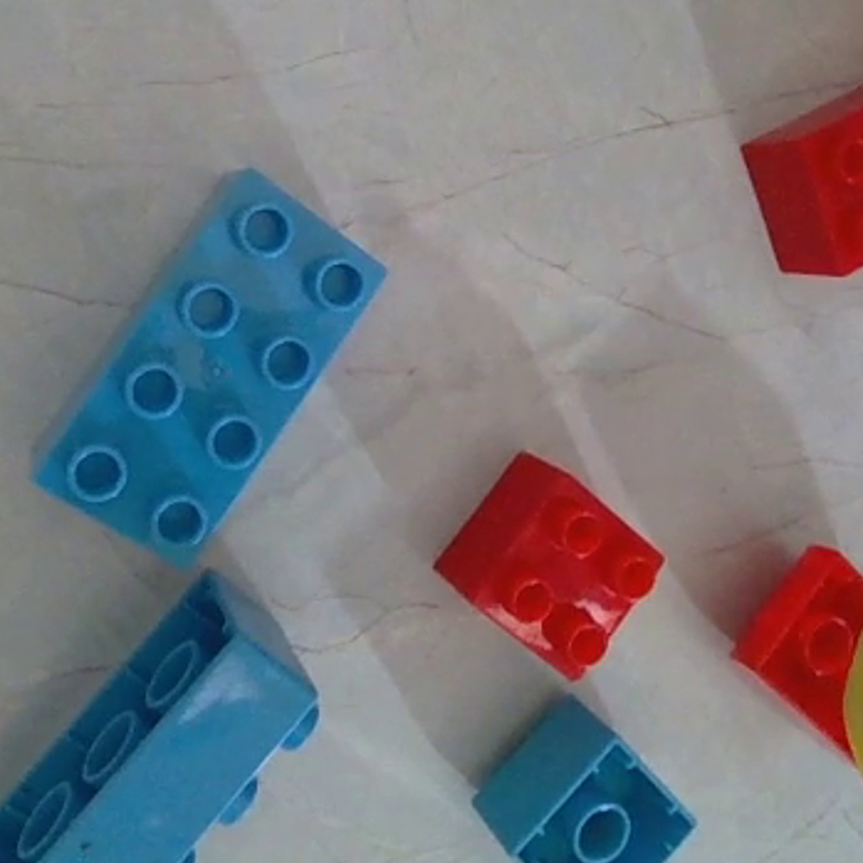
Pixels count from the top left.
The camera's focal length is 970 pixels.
1. Suppose a detector swapped the horizontal pixel positions of the long blue lego near column 211, row 362 and the small red lego near column 550, row 562, with x growing rightward. Would the x-value it gives the small red lego near column 550, row 562 be too large or too small?
Too small.
2. Seen from the camera, does reaching the long blue lego near column 211, row 362 from its left put the hand between the small red lego near column 550, row 562 and the long blue lego near column 211, row 362?
No.
